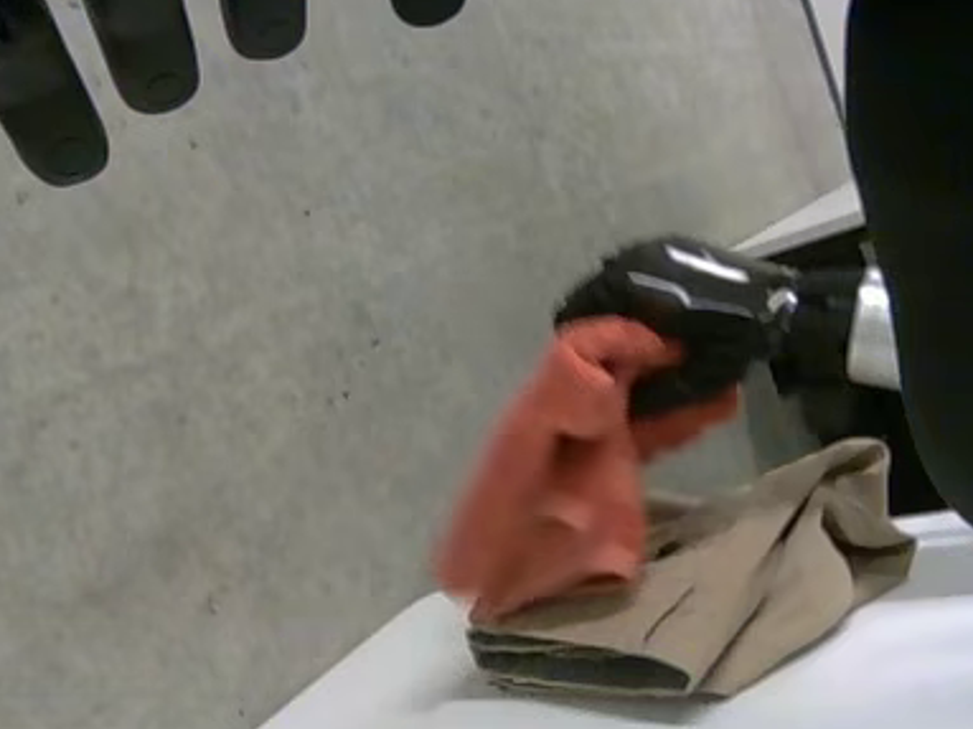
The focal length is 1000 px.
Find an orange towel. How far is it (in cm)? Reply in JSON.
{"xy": [550, 509], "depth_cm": 58.6}
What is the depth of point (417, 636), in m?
0.853
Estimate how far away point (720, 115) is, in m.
1.873
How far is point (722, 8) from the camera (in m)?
2.003
